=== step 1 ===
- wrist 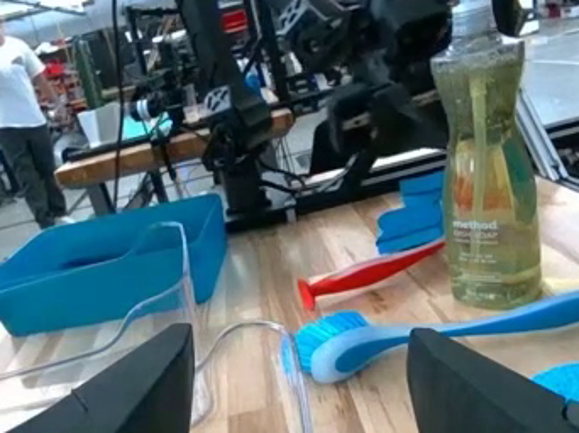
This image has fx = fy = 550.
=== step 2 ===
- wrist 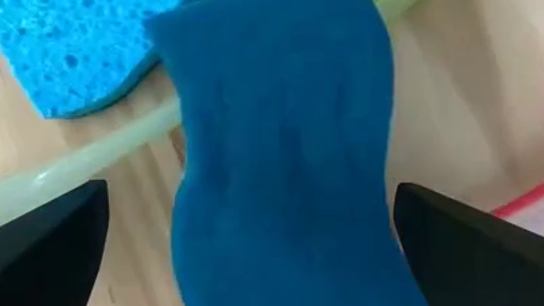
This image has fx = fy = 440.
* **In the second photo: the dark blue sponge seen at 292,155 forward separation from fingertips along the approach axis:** 0.013 meters
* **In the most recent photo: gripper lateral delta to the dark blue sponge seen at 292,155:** 0.009 meters to the right
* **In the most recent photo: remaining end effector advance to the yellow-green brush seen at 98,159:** 0.046 meters
